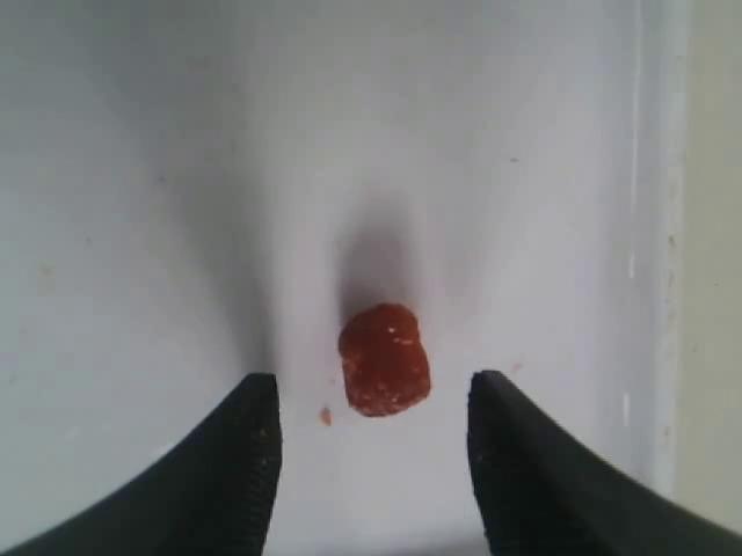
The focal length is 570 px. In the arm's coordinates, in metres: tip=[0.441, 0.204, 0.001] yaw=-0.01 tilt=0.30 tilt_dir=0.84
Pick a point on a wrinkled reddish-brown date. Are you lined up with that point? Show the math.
Wrinkled reddish-brown date: pixel (385, 359)
Going straight down, the gripper lands at: (374, 412)
Error right in the picture ≈ 0.002 m
Error up in the picture ≈ 0.011 m
Picture right, in the arm's axes = (cos(yaw), sin(yaw)) = (cos(-0.01), sin(-0.01)) = (1.000, -0.010)
Picture up, in the arm's axes = (-sin(yaw), cos(yaw)) = (0.010, 1.000)
Move = error right × picture right + error up × picture up = 0.002 × (1.000, -0.010) + 0.011 × (0.010, 1.000) = (0.002, 0.011) m
Target = tip + move = (0.441, 0.204) + (0.002, 0.011) = (0.443, 0.215) m
Length of the move = √(0.002² + 0.011²) = 0.011 m
Lined up (within 0.02 m)? 0.011 < 0.02, so yes
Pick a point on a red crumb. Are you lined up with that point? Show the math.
Red crumb: pixel (326, 416)
Going straight down, the gripper lands at: (374, 412)
Error right in the picture ≈ -0.008 m
Error up in the picture ≈ -0.008 m
Picture right, in the arm's axes = (cos(yaw), sin(yaw)) = (cos(-0.01), sin(-0.01)) = (1.000, -0.010)
Picture up, in the arm's axes = (-sin(yaw), cos(yaw)) = (0.010, 1.000)
Move = error right × picture right + error up × picture up = -0.008 × (1.000, -0.010) + (-0.008) × (0.010, 1.000) = (-0.008, -0.008) m
Target = tip + move = (0.441, 0.204) + (-0.008, -0.008) = (0.433, 0.196) m
Length of the move = √((-0.008)² + (-0.008)²) = 0.011 m
Lined up (within 0.02 m)? 0.011 < 0.02, so yes
